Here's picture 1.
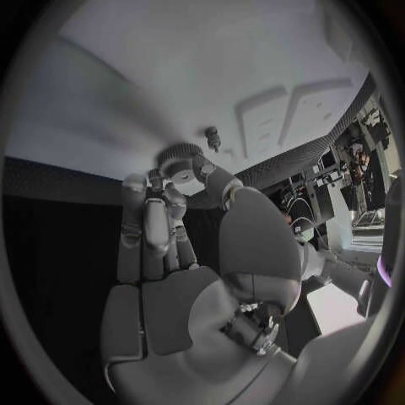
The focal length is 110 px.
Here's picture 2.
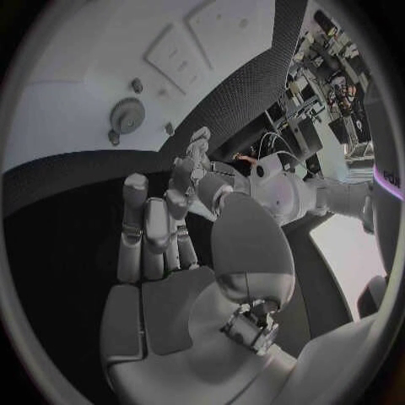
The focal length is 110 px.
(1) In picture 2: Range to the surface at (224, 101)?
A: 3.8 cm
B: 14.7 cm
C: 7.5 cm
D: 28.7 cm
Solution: D
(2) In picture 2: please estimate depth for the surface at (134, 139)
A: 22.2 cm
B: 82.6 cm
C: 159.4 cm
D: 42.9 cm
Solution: A
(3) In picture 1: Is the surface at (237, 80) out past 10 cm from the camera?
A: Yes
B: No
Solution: B
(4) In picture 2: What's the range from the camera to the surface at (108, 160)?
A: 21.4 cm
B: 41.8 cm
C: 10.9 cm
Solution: A
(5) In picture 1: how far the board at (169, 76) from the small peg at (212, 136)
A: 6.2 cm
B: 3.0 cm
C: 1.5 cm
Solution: A
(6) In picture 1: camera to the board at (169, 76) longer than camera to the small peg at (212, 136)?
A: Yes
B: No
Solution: B
